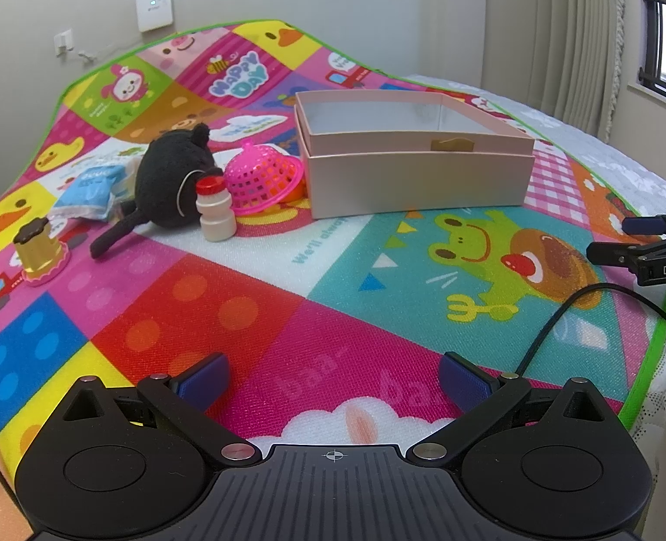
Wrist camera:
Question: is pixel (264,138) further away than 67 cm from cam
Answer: No

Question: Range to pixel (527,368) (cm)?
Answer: 13.5 cm

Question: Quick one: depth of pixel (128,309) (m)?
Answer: 0.173 m

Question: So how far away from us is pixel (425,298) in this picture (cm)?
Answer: 17.7 cm

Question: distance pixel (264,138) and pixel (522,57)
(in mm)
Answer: 1684 mm

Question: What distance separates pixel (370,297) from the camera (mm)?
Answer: 179 mm

